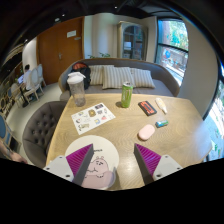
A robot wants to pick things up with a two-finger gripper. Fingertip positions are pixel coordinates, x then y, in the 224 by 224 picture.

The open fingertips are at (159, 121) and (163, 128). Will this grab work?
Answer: Yes

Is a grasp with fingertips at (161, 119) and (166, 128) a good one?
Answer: Yes

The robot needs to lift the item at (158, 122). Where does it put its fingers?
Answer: [[161, 130], [162, 119]]

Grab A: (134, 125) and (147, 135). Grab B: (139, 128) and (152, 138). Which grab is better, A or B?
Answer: B

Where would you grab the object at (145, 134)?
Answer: [[140, 128], [152, 138]]

